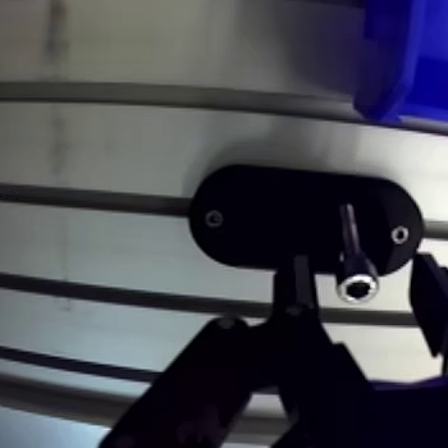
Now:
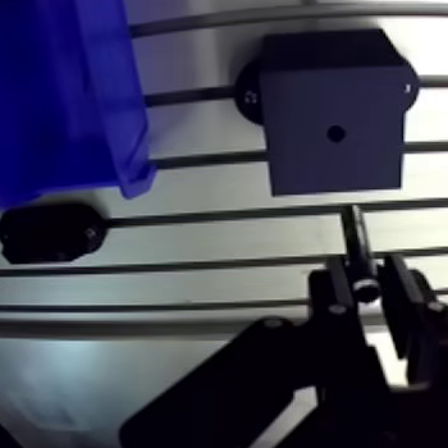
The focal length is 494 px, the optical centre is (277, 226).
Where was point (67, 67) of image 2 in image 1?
out of view
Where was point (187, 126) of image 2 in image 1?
out of view
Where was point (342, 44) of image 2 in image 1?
out of view
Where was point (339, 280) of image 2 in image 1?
on the gripper
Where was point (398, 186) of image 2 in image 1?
out of view
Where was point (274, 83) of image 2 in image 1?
out of view
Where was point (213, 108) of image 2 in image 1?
out of view
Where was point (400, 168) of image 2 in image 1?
out of view
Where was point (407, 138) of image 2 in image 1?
out of view
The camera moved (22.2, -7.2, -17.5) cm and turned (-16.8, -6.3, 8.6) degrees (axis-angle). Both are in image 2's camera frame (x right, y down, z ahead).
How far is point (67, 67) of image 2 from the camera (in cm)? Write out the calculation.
Match in image 1: out of view, so can't triangulate
Depth by eye ≈ 29.8 cm
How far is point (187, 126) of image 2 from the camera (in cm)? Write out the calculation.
Match in image 1: out of view, so can't triangulate
Depth by eye ≈ 32.9 cm
